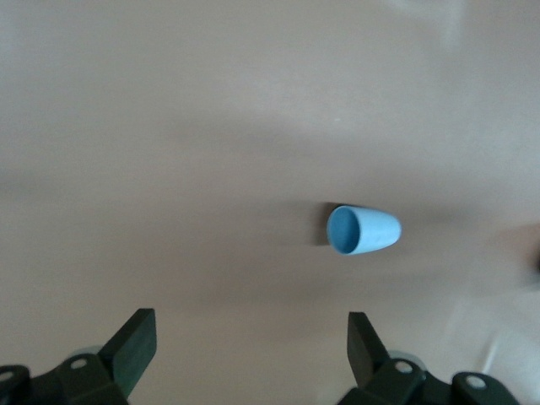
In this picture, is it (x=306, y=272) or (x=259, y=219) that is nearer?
(x=259, y=219)

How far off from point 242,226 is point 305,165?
0.132m

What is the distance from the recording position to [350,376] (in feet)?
2.294

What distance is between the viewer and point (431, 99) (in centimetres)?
55.0

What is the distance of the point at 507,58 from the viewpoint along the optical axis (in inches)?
23.12

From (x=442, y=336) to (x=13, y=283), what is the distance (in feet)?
2.821

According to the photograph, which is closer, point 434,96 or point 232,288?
point 232,288

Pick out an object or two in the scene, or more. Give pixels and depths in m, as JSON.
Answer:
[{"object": "cup", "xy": [363, 229], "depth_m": 0.484}]

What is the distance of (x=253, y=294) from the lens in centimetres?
53.4

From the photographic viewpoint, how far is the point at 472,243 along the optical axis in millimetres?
722

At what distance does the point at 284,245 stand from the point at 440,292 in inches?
17.11

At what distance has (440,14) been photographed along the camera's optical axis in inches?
19.85

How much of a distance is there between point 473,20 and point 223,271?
0.573 meters

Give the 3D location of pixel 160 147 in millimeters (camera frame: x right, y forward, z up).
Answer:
(-141, 410, 74)

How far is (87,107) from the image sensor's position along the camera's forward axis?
0.367 m

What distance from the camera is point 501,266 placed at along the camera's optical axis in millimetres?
795

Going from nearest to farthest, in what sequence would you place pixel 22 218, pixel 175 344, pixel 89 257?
pixel 22 218 → pixel 89 257 → pixel 175 344

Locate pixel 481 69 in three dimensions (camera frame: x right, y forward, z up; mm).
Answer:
(368, 571, 241)
